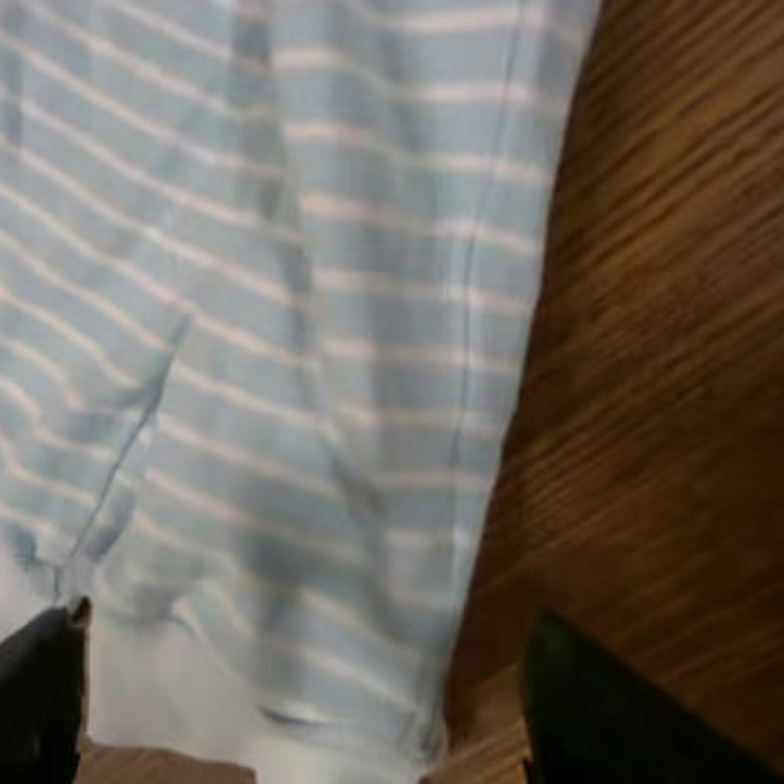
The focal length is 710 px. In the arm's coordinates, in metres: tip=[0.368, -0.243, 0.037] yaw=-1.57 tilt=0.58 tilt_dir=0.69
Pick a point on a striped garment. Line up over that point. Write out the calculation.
Striped garment: pixel (192, 377)
Spot straight below the gripper: (359, 594)
Offset right in the image ≈ -0.029 m
Offset up in the image ≈ 0.036 m
Image right, in the arm's axes = (cos(yaw), sin(yaw)) = (cos(-1.57), sin(-1.57)) = (0.001, -1.000)
Image up, in the arm's axes = (-sin(yaw), cos(yaw)) = (1.000, 0.001)
Move = offset right * image right + offset up * image up = -0.029 * (0.001, -1.000) + 0.036 * (1.000, 0.001) = (0.036, 0.029) m
New position = tip + move = (0.368, -0.243) + (0.036, 0.029) = (0.404, -0.214) m
Distance to move = sqrt(0.036^2 + 0.029^2) = 0.046 m
Lined up before the move (within 0.02 m)? 0.046 >= 0.02, so no
